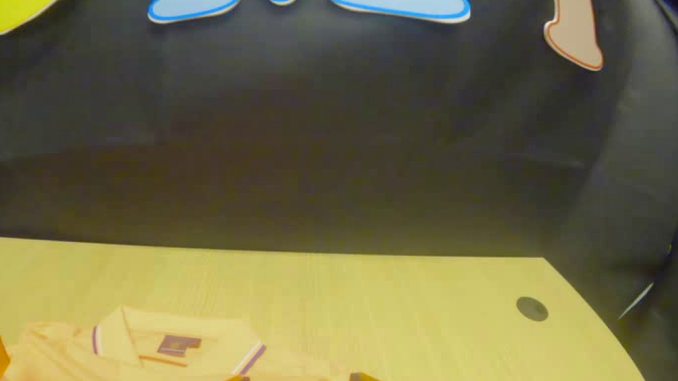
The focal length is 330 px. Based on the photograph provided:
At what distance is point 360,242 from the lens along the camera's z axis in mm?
438

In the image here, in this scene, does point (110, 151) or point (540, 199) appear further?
point (540, 199)

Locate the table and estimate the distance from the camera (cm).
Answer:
(417,320), 32.5 cm

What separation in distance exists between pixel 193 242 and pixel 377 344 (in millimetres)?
289

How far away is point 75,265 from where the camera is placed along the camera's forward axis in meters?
0.322

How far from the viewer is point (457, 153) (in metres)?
0.391

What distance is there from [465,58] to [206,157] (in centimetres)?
33.7

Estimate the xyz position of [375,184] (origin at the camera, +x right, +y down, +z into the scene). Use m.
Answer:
(0.046, -0.009, 0.399)

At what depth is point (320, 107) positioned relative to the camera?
34.5cm

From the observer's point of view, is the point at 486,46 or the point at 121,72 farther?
the point at 486,46

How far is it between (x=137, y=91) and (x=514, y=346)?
0.555m

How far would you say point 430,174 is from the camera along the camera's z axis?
15.80 inches

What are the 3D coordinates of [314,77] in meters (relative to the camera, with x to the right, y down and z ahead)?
(-0.023, -0.142, 0.328)

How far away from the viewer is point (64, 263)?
1.045 ft

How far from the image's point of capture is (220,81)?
31.6 cm

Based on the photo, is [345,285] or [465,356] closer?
[465,356]

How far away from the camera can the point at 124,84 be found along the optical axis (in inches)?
11.66

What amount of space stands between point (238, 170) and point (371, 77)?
0.648 ft
